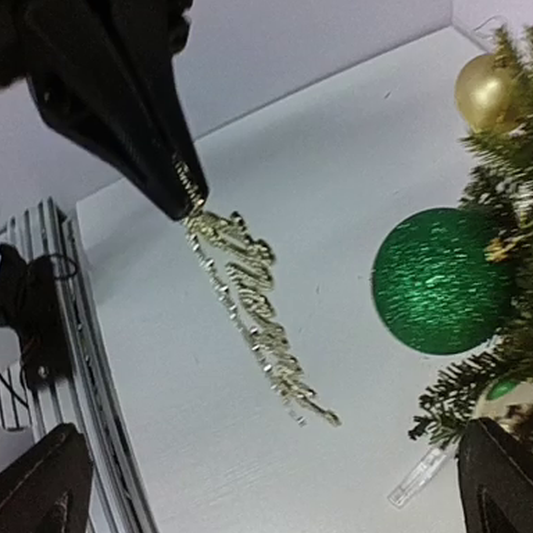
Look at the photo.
How much do I need to move up or down, in my own frame, to center the gripper on the shiny gold ball near <483, 86>?
A) down 34 mm
B) up 34 mm
B)
Sideways adjustment for the green glitter ball near <443, 297>?
A) right 78 mm
B) left 78 mm
A)
how far left or right do the fingers have to go to be in line with the shiny gold ball near <483, 86>
A) left 139 mm
B) right 139 mm
B)
how far ahead of the gripper tips is the green glitter ball near <443, 297> along its axis
A) 108 mm
B) 61 mm
A)
